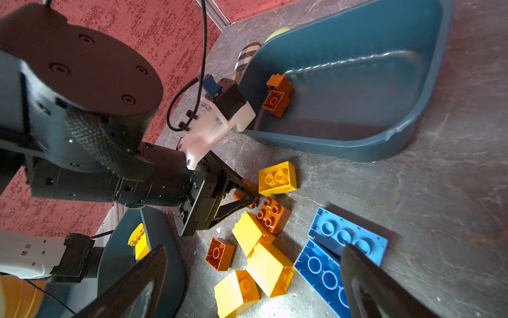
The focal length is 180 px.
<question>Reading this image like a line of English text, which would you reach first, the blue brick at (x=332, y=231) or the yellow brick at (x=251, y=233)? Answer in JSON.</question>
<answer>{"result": "the yellow brick"}</answer>
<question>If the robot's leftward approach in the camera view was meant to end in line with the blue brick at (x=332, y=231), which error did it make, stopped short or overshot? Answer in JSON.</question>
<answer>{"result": "overshot"}</answer>
